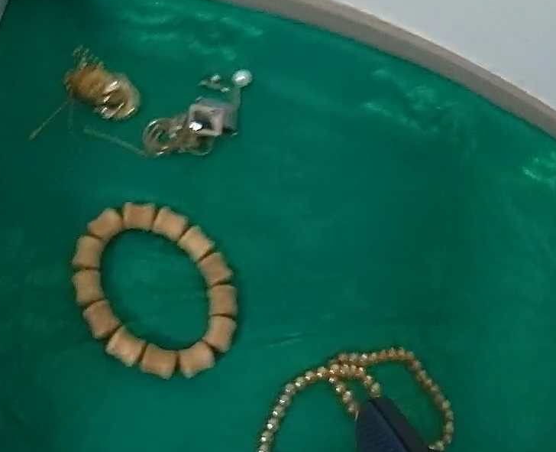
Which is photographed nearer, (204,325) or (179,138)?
(204,325)

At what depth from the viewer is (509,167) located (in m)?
0.395

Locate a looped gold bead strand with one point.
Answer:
(355, 428)

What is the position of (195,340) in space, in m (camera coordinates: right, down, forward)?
(-0.041, 0.058, 0.230)

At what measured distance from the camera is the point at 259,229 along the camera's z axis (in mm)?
272

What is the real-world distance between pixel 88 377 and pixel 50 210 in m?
0.091

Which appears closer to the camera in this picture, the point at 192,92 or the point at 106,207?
the point at 106,207

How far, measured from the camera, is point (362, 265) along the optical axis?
0.951 feet

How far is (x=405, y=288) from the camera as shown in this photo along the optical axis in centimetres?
29.6

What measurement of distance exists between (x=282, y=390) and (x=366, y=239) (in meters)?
0.113

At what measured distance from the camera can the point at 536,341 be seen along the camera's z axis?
332 millimetres

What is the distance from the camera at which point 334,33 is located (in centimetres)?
33.9

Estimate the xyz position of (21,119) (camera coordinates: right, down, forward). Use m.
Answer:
(-0.147, -0.066, 0.244)

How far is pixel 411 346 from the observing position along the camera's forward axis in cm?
28.0

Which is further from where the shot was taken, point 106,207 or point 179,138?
point 179,138

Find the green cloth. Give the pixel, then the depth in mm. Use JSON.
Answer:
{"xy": [439, 237], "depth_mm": 327}

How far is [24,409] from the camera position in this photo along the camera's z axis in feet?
0.599

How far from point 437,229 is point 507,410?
14.0 cm

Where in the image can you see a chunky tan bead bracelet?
(154, 291)

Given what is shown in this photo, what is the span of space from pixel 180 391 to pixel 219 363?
25 mm
